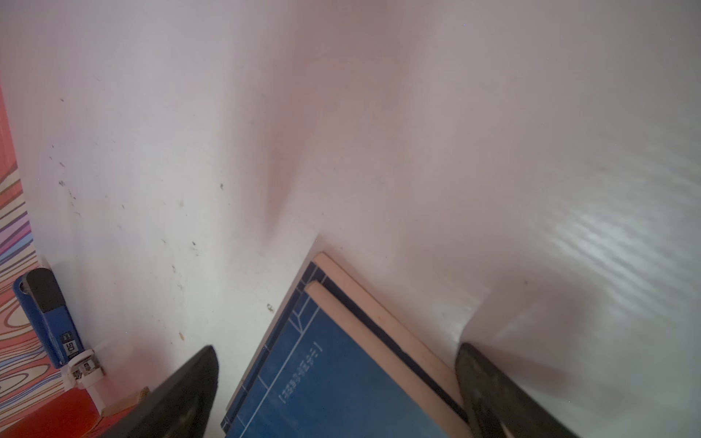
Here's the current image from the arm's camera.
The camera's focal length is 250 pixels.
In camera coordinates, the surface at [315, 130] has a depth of 10.4 cm.
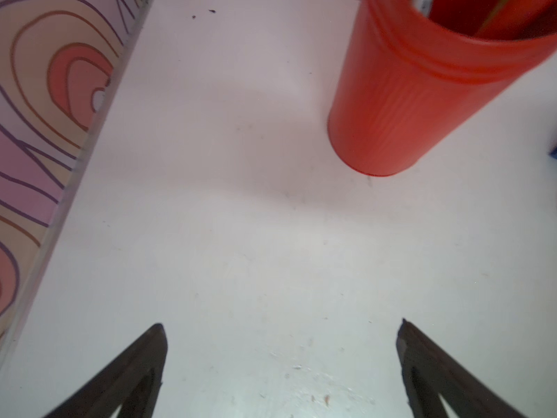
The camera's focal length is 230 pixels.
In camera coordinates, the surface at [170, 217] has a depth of 24.6 cm.
